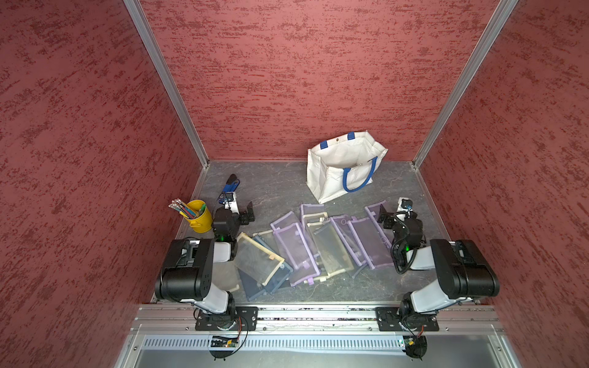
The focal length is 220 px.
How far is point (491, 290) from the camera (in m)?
0.452
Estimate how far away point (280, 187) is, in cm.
113.4
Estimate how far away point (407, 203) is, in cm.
78.7
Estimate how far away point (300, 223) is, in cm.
94.8
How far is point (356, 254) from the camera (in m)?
0.872
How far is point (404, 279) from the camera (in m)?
0.850
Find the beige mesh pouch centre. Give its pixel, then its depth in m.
(334, 258), 0.850 m
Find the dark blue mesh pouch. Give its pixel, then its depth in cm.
(254, 290), 80.6 cm
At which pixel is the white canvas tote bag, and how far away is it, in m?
(348, 162), 1.144 m
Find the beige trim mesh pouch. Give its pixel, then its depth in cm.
(259, 263), 88.4 cm
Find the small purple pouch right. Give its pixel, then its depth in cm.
(373, 210), 102.2 cm
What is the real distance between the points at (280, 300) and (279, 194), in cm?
47.4
